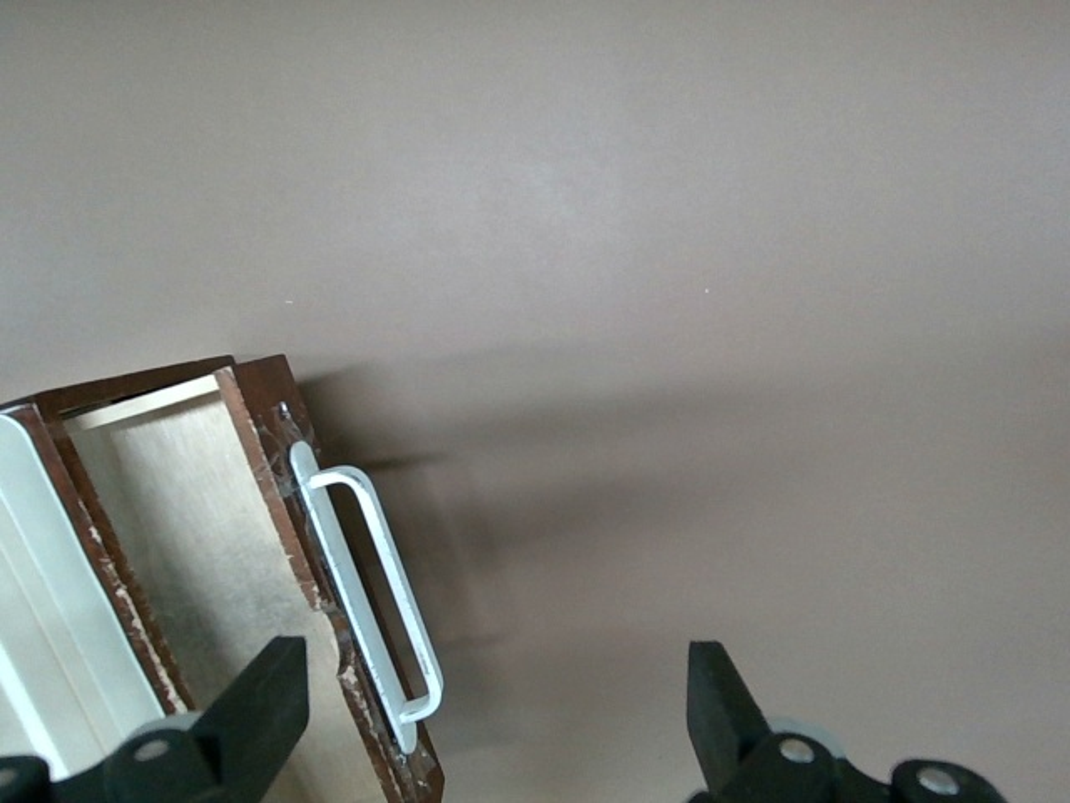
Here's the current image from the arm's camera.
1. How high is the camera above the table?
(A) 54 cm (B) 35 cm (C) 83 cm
A
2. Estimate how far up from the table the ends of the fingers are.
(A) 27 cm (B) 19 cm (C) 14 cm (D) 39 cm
D
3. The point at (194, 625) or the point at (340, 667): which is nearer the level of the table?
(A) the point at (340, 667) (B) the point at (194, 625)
B
